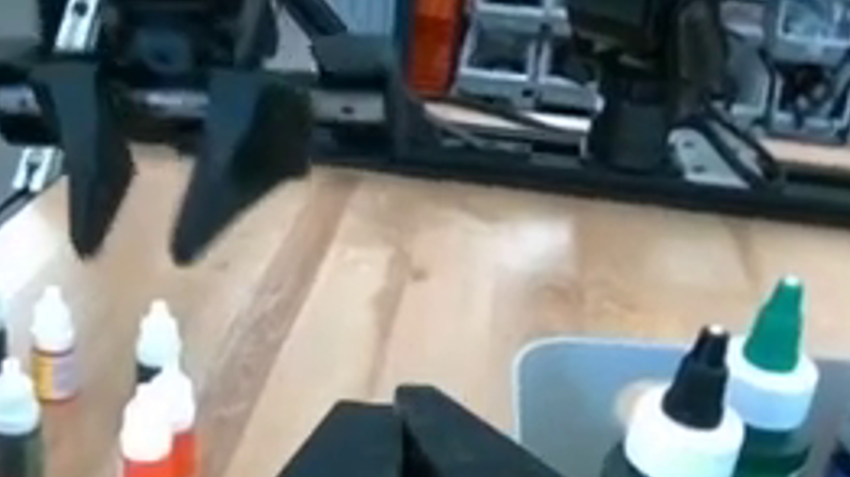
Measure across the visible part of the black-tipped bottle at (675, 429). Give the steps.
True span ≈ 2.8 cm
Endpoints: (635, 409), (739, 461)
Span in pixels = √((739 - 635)² + (461 - 409)²) = 116 px
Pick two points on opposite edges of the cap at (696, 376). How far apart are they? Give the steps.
True span ≈ 2.4 cm
Endpoints: (690, 425), (702, 331)
Span in pixels = √((702 - 690)² + (425 - 331)²) = 95 px
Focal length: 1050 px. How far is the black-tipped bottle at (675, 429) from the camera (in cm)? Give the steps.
Depth = focal length × true span / span in pixels = 1050 × 2.8 / 116 = 25.3 cm
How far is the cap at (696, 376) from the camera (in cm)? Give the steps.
Depth = focal length × true span / span in pixels = 1050 × 2.4 / 95 = 26.5 cm
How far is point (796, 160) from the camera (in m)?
0.715
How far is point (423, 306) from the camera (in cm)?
52.8
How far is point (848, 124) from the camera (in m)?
2.159
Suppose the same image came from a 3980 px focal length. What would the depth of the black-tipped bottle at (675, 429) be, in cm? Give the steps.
Depth = focal length × true span / span in pixels = 3980 × 2.8 / 116 = 96.1 cm
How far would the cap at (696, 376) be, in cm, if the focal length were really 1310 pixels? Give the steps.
Depth = focal length × true span / span in pixels = 1310 × 2.4 / 95 = 33.1 cm
